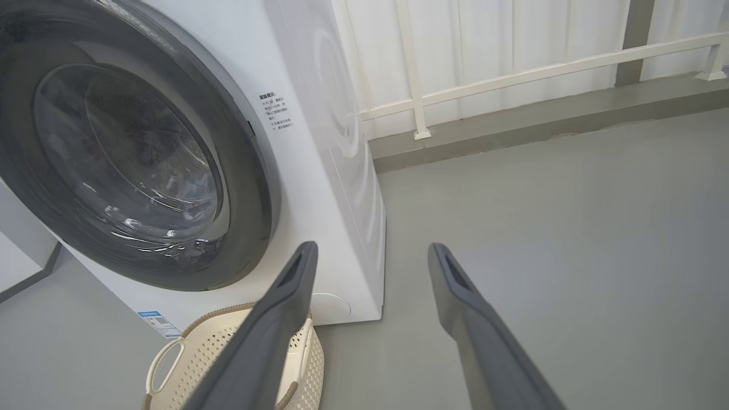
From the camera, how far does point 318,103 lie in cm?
40.5

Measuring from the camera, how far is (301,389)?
1.297ft

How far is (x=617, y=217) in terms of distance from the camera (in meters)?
0.625

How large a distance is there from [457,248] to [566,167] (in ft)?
1.547

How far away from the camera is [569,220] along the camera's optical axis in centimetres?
66.3

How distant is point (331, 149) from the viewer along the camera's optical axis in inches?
16.83

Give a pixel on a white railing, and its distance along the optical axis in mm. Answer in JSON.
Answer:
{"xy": [516, 75], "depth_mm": 1010}

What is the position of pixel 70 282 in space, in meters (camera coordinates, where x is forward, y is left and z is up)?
(1.057, 1.171, -0.313)

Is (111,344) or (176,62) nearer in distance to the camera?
(176,62)

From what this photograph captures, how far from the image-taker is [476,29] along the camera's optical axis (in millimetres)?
973

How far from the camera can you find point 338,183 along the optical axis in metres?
0.436

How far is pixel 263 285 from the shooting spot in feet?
1.745

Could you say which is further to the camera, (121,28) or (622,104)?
(622,104)

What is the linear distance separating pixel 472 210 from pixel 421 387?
488 millimetres

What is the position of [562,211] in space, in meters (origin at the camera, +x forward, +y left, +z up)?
(0.693, -0.500, -0.019)

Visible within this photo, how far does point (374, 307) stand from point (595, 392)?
1.167 feet

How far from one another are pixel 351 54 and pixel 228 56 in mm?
792
